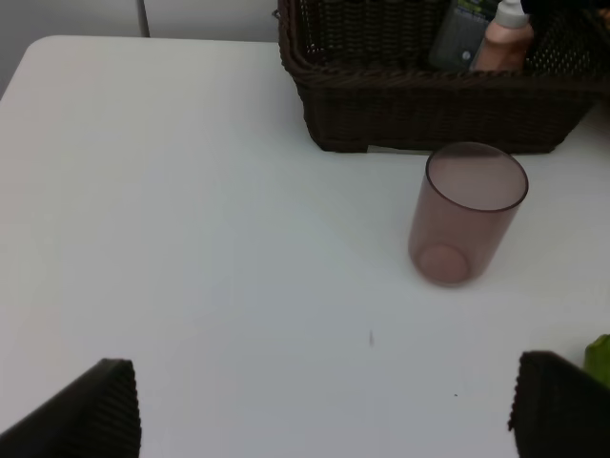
- Camera-to-spot at [241, 432] range (cm)? Just the number.
= 36.5
- What's the depth of the spot at [324, 362] in this frame (cm)? Just the number.
= 40.0
- Which sits in front relative to the camera, the spot at [30, 124] or the spot at [50, 379]?
= spot at [50, 379]
- What is the direct line distance between the spot at [241, 432] and the spot at [324, 362] (cm)? Just the number.
= 7.3
- I want the one farther from the camera, the spot at [461, 242] or the spot at [518, 23].
= spot at [518, 23]
- need distance the spot at [30, 124] to the spot at [518, 23]
[cm] Just the number.
= 44.1
- Need depth of the spot at [250, 118] from the camera. [cm] Just the number.
= 56.4
